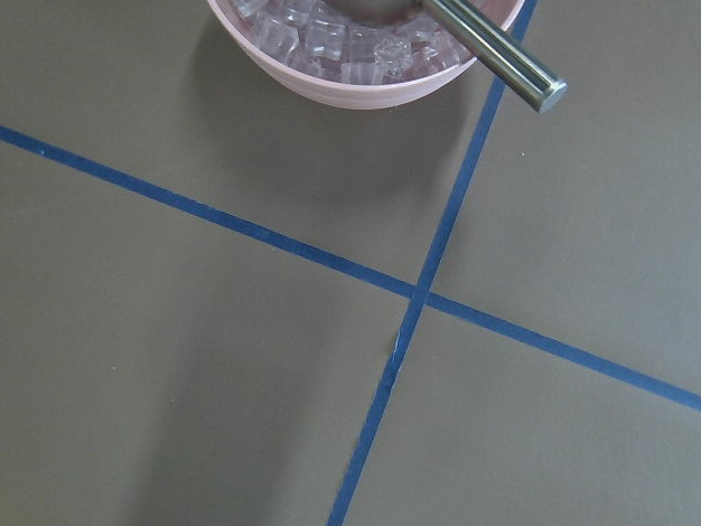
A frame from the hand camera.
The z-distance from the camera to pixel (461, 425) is 36 centimeters.
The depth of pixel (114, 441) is 35 centimeters.
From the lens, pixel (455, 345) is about 36 centimeters away.
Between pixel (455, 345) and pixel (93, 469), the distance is 26 centimeters.
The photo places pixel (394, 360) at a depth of 36 centimeters.
